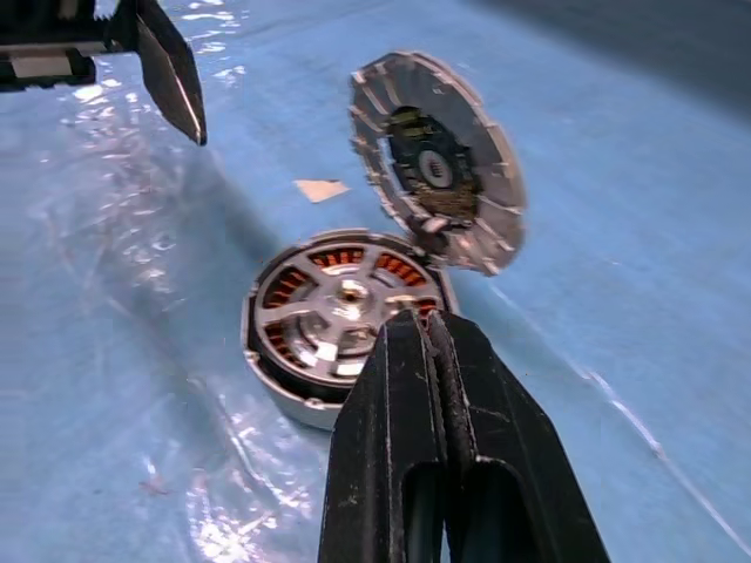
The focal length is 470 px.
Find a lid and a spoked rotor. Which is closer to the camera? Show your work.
Lid: at (440, 158), depth: about 17.3 cm
Spoked rotor: at (343, 305), depth: about 19.5 cm
Depths: 17.3 < 19.5
Closer to the camera: lid
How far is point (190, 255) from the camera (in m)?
0.263
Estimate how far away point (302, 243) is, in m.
0.211
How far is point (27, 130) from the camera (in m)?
0.345
